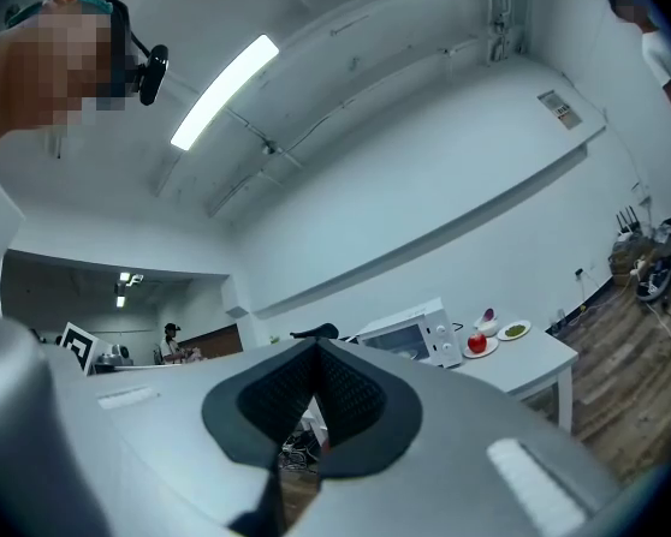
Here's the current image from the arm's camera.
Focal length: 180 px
Q: which of the spot at <416, 242> and the spot at <253, 328> does the camera see from farther away
A: the spot at <253, 328>
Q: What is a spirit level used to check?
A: A spirit level is used to check whether a surface is perfectly horizontal or vertical.
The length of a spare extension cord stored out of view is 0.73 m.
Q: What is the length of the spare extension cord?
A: The spare extension cord is 0.73 m long.
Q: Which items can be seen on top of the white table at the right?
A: Microwave, plates, a red round item, green food
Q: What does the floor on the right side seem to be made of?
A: The floor seems to be made of wood or wood-look planks.
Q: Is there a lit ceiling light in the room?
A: Yes, there is.
Q: distance camera the microwave near <403, 336>
A: 0.96 m
